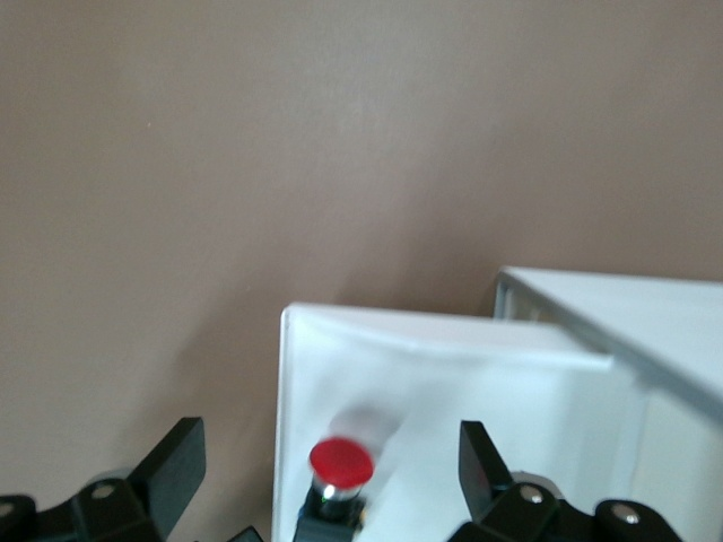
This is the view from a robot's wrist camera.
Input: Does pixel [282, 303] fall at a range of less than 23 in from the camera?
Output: yes
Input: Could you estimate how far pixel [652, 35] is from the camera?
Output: 14.0 in
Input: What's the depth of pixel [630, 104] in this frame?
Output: 14.4 in
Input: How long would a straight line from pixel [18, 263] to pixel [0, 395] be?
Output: 5.6 in
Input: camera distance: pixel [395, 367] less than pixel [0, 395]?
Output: yes
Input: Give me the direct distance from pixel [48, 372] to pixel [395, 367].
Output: 14.9 in
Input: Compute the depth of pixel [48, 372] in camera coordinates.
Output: 16.9 in
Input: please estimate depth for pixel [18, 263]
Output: 16.1 in
